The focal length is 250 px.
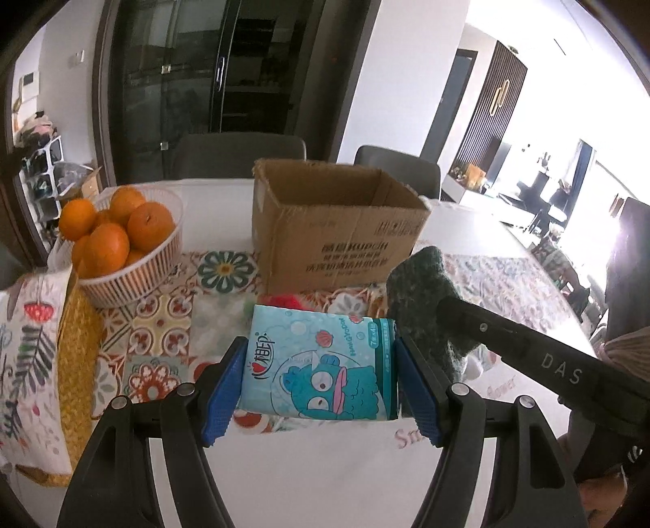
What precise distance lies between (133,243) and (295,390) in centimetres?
31.0

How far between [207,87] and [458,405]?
5.475 feet

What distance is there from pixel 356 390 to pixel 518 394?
0.436 metres

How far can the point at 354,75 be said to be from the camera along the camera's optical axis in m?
1.060

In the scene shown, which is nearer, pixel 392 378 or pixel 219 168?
pixel 392 378

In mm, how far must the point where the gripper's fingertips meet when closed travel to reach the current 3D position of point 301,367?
30

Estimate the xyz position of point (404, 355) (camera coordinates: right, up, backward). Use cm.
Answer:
(3.5, -3.4, -10.0)

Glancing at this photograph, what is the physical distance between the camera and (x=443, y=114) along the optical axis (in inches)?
96.51

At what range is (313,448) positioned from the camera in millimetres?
228

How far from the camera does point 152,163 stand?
4.024 ft

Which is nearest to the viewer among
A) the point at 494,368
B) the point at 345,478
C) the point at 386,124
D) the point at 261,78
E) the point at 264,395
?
the point at 264,395

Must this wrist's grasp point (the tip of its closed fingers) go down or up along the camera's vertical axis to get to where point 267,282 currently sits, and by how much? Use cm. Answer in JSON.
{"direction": "up", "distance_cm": 2.6}

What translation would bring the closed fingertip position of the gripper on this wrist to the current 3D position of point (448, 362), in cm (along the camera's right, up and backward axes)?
(7.7, -1.7, -0.1)

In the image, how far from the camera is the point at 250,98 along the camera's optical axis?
7.918 ft

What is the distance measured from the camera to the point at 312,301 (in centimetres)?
37.4

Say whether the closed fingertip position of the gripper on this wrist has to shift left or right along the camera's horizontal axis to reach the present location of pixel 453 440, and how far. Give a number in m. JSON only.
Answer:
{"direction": "right", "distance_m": 0.036}

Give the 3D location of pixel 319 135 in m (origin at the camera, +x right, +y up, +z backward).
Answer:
(-0.018, 0.968, -1.520)

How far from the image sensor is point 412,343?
0.104m

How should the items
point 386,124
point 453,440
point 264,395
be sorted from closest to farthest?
point 453,440, point 264,395, point 386,124

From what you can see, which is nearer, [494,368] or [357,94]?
[494,368]

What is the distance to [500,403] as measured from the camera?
0.064 m

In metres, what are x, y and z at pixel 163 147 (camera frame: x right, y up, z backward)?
(-0.995, 0.805, -1.178)

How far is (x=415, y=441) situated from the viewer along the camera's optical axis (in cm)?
24.7

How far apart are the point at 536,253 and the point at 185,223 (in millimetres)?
1314

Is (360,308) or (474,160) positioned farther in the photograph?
(474,160)

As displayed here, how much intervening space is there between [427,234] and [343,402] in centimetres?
59.5

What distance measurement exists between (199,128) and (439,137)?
2823 mm
